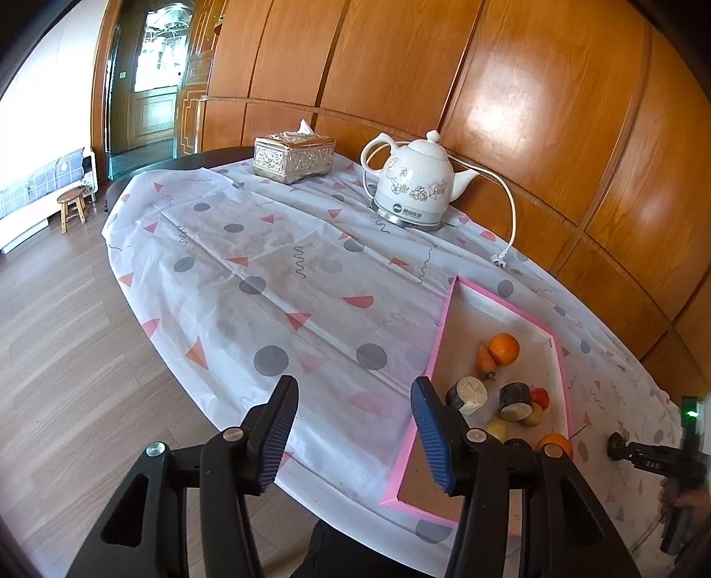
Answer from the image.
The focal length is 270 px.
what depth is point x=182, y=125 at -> 163.5cm.
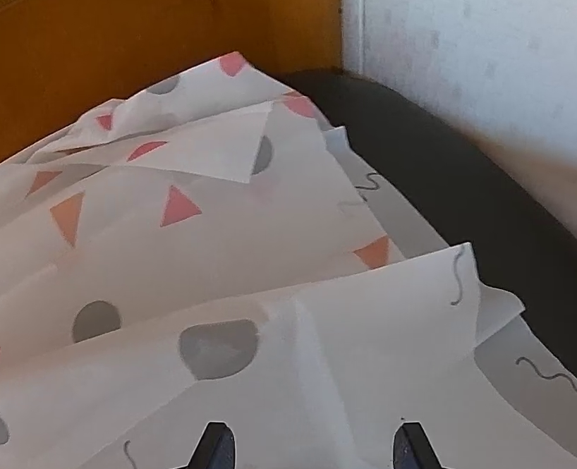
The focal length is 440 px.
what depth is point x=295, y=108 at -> 28.6cm.
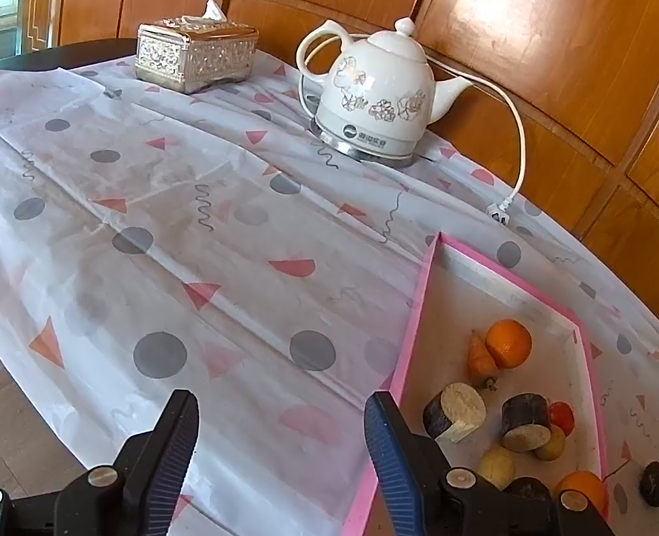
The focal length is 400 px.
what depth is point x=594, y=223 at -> 53.7cm.
